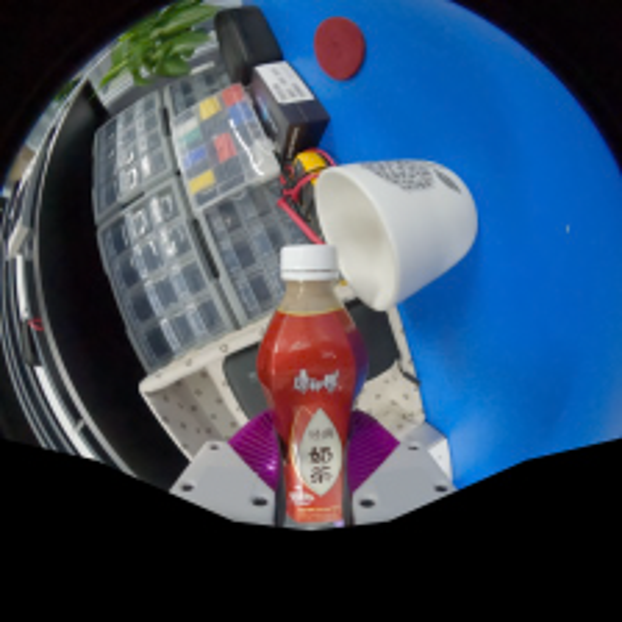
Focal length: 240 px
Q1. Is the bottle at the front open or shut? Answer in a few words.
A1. Shut, with its cap on

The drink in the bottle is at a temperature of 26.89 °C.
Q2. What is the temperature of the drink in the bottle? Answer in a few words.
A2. 26.89 °C

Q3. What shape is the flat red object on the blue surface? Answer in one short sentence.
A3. The flat red object is round, like a disc.

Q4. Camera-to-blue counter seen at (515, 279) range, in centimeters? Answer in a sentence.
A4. The blue counter seen at (515, 279) sits about 11.3 centimetres away.

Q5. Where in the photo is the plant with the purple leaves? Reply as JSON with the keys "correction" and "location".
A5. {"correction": "The plant's leaves are green, not purple.", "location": "top left"}

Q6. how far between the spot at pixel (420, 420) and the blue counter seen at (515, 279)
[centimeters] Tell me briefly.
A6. ~30.4 centimetres

